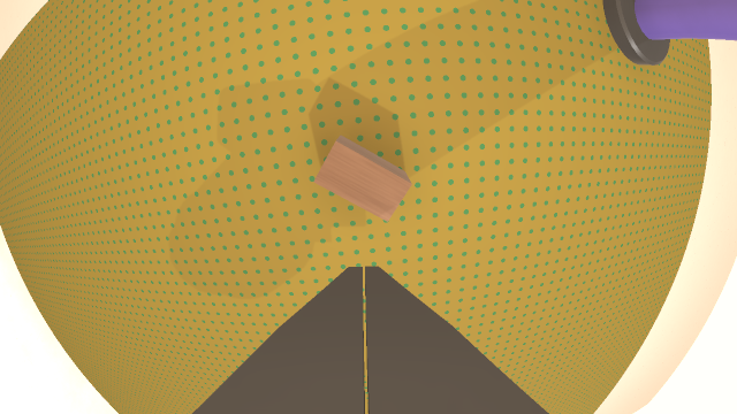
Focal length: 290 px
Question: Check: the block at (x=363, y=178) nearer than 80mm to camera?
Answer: no

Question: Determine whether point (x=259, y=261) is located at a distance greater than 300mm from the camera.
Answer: no

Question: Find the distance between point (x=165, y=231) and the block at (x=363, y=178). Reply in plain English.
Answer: The 3D distance between point (x=165, y=231) and the block at (x=363, y=178) comes to 190mm.

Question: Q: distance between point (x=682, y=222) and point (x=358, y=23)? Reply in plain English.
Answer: The vector from point (x=682, y=222) to point (x=358, y=23) has a length of 455mm.

